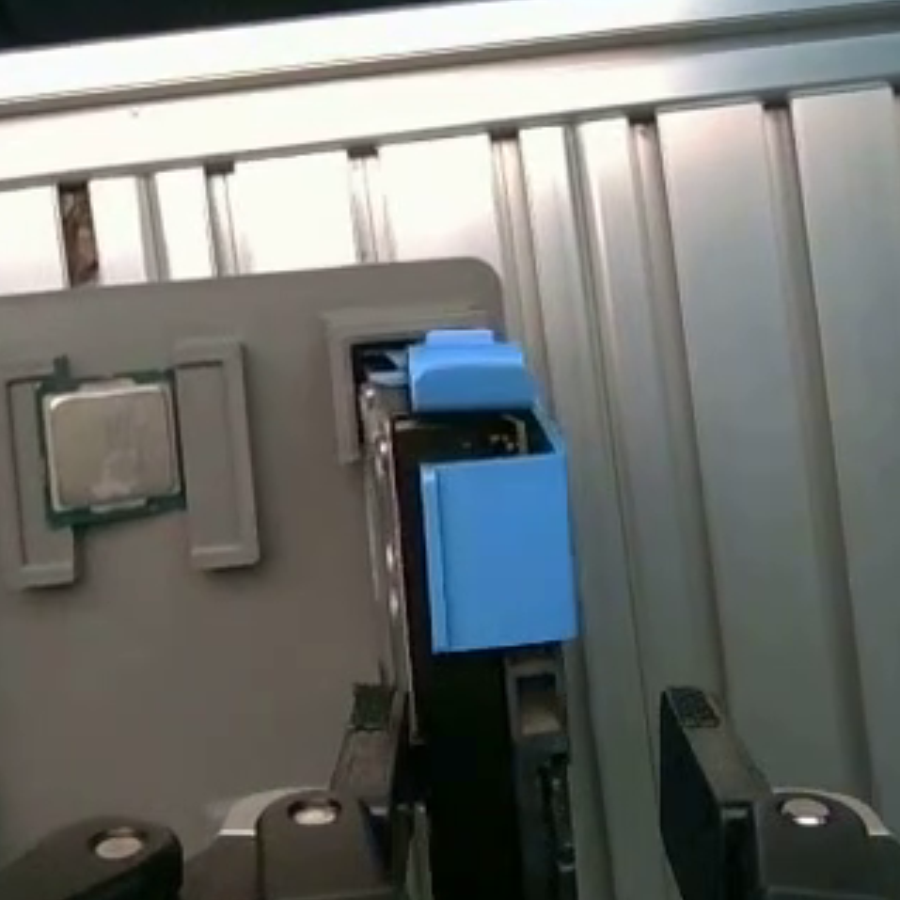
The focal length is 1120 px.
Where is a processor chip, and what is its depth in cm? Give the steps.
Pixel: (111, 427)
Opposite edges: (104, 379), (118, 516)
Span in the image = sqrt((118 - 104)**2 + (516 - 379)**2) = 138 px
Physical span ~ 3.6 cm
Distance from the camera = focal length * physical span / span in the image = 1120 * 3.6 / 138 = 29.2 cm
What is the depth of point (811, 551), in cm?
32.5
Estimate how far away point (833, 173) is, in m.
0.33
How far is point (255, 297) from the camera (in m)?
0.30
